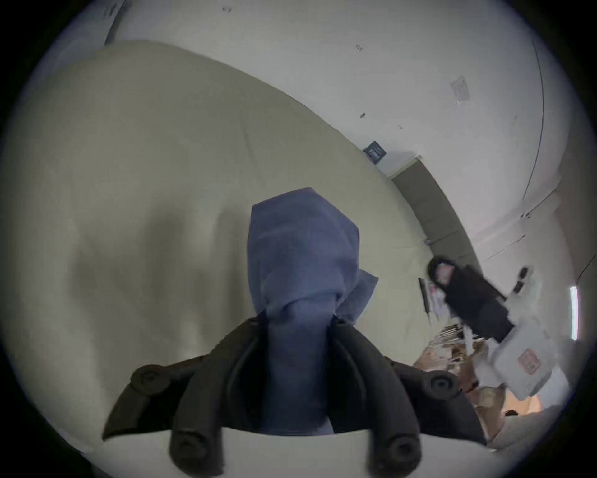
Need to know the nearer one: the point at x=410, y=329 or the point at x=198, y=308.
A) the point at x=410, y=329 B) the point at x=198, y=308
B
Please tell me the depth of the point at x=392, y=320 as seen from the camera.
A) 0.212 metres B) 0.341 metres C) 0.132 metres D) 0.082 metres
B
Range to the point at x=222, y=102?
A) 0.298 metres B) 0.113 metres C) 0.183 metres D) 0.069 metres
A
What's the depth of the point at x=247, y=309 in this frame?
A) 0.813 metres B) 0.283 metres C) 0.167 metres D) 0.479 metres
C
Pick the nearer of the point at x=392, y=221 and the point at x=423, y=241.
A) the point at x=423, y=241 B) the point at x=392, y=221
B
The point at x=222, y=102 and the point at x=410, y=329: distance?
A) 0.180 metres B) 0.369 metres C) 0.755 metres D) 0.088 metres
C
